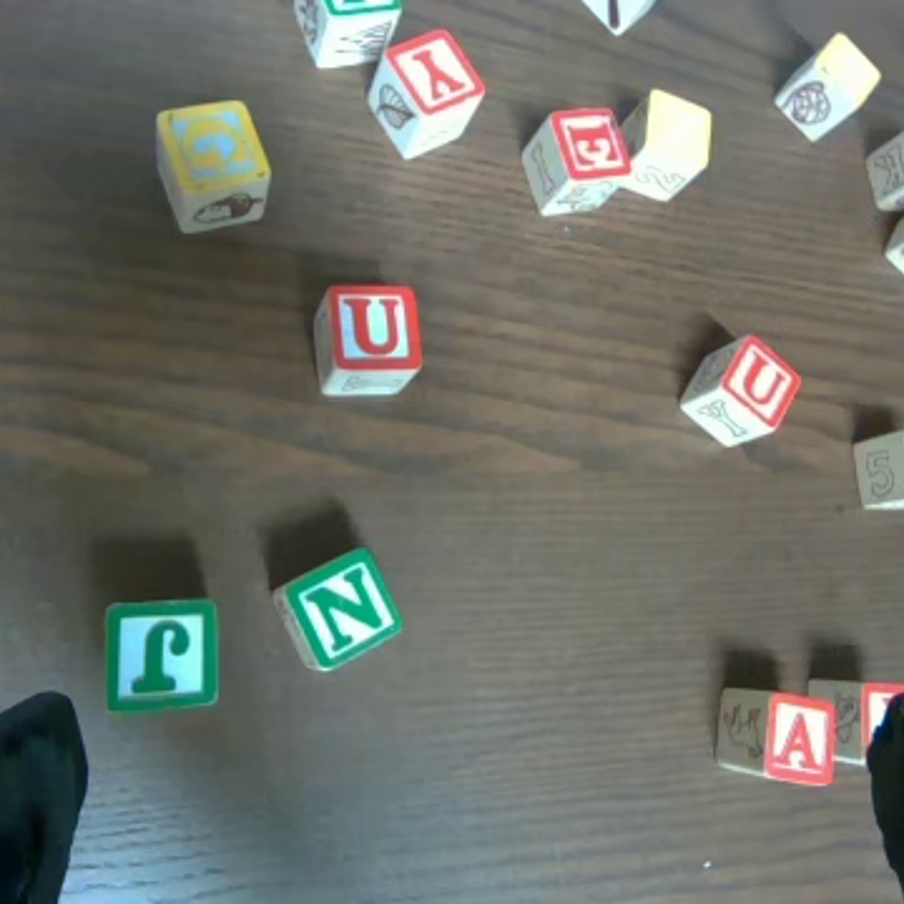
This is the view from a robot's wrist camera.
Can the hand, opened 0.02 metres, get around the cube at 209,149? no
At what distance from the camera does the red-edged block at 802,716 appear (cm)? ~30.0 centimetres
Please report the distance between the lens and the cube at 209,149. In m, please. ~0.269 metres
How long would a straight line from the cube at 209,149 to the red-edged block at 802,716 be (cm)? ~29.0 centimetres
